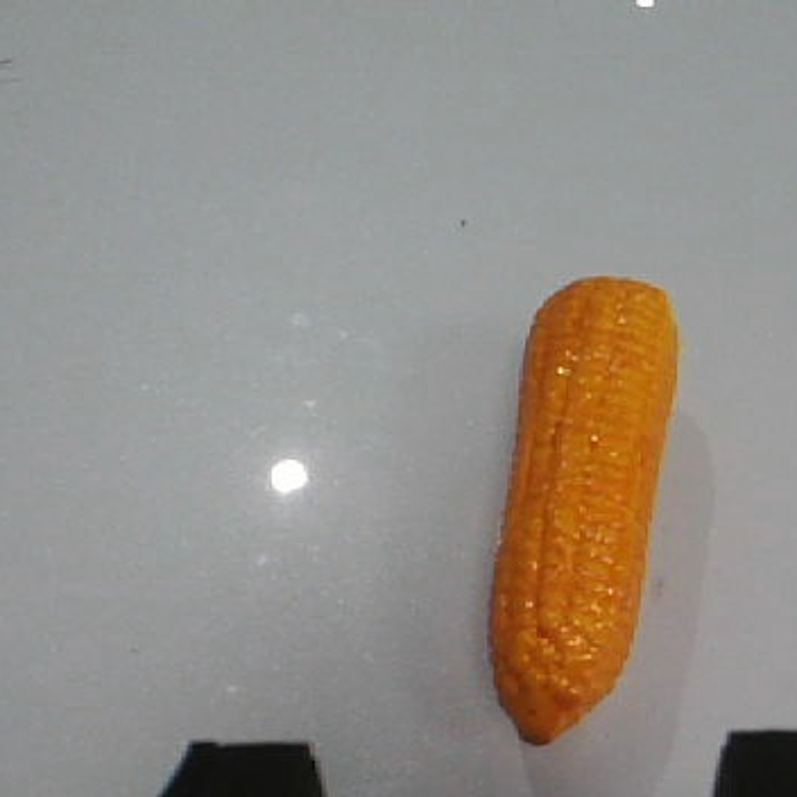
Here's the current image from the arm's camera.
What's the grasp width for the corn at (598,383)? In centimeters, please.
Just about 3.6 cm.

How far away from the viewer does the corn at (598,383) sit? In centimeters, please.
Looks like 29.4 cm.

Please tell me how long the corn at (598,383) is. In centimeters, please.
I make the corn at (598,383) about 12.8 cm.

